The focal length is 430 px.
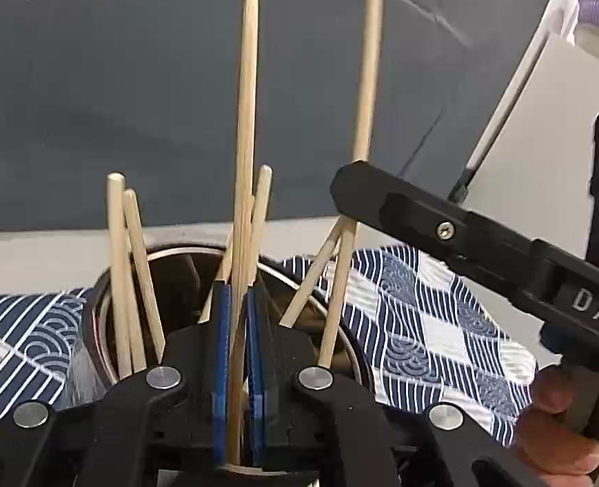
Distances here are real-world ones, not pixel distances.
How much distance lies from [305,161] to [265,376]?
41.8 centimetres

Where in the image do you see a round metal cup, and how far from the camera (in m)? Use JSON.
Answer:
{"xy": [96, 328], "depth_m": 0.117}

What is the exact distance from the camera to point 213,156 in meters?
0.389

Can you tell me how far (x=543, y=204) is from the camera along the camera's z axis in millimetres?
766

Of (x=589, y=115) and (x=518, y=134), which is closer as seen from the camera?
(x=589, y=115)

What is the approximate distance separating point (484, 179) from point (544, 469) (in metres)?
0.820

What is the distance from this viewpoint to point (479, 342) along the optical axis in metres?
0.561

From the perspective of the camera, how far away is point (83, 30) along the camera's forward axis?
0.752 ft

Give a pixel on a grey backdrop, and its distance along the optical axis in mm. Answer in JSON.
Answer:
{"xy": [29, 17], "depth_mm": 199}

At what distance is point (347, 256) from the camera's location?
0.456 ft

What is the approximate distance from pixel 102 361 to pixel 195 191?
313 mm

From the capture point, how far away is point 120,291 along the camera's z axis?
0.407ft

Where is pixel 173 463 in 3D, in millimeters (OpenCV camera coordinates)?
(-22, 42, 69)

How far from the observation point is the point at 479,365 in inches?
20.28

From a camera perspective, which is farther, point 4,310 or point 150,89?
point 150,89

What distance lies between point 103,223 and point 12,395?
0.630 ft

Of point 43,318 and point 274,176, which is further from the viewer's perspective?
point 274,176

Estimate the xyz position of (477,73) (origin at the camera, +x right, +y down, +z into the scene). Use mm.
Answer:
(296, -260, 605)

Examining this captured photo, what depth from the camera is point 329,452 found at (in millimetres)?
69

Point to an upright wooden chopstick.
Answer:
[247, 127]
